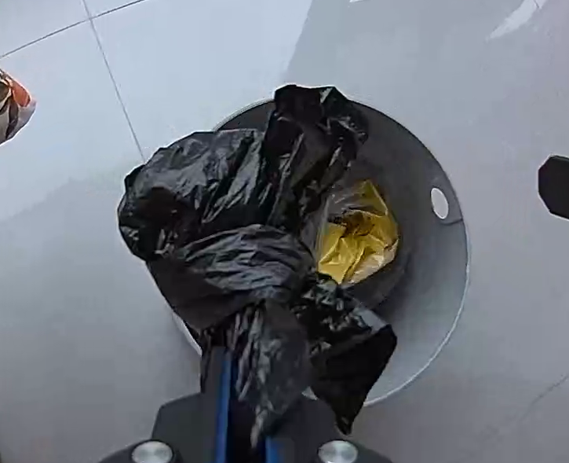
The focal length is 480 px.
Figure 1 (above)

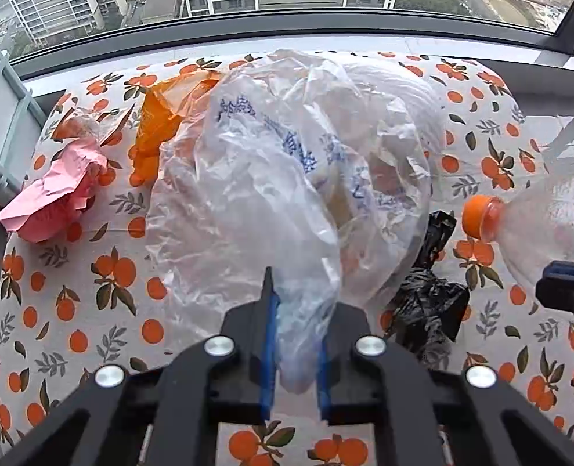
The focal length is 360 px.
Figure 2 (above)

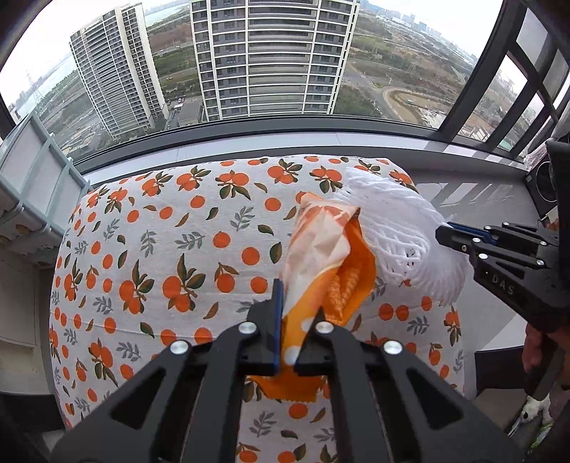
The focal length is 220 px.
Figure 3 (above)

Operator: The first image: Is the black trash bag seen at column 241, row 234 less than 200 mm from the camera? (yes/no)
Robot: yes
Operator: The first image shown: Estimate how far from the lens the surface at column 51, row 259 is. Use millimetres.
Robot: I'd estimate 539 mm.
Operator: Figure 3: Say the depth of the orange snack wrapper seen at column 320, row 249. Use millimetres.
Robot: Its depth is about 103 mm.
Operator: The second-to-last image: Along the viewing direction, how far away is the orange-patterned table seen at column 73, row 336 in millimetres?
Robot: Looks like 277 mm.
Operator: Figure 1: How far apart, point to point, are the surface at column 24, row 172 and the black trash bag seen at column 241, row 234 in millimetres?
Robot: Just about 538 mm.
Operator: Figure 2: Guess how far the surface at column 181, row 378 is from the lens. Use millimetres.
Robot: I'd say 72 mm.
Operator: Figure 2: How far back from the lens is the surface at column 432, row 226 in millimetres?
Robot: Maybe 281 mm.
